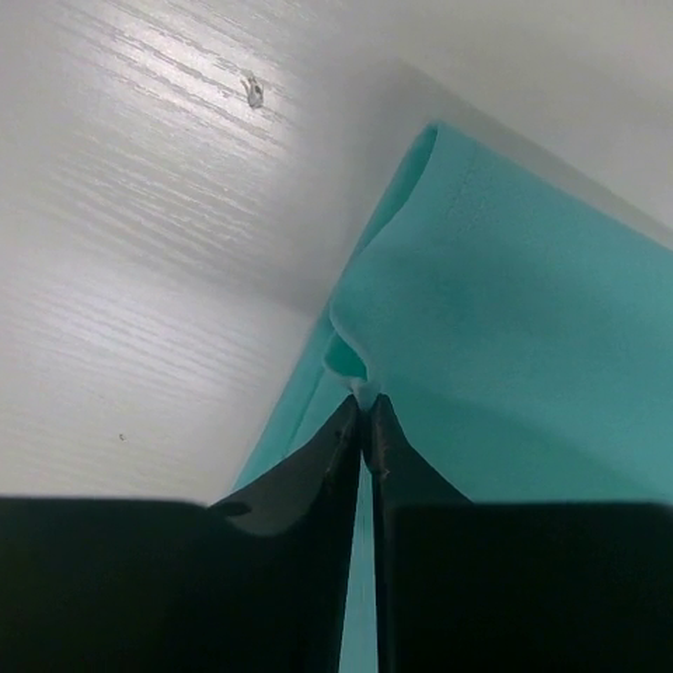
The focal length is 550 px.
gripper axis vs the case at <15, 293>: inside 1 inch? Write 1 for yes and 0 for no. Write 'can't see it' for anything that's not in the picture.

can't see it

